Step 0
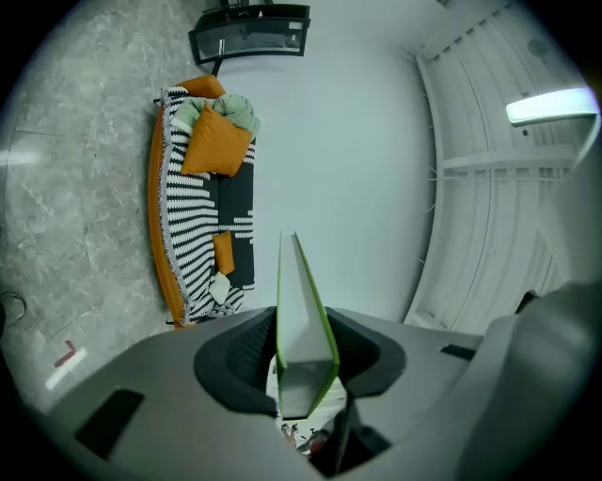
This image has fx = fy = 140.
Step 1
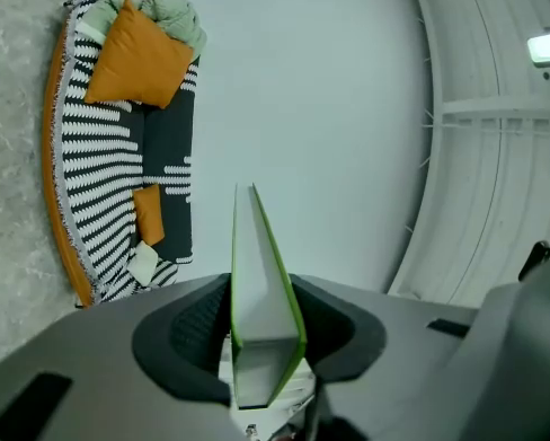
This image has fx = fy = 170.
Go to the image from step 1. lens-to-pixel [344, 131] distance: 102.0 cm.
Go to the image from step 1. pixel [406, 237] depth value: 154.4 cm.
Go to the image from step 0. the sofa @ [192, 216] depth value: 72.4 cm.
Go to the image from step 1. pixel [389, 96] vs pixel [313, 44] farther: Pixel [389, 96].
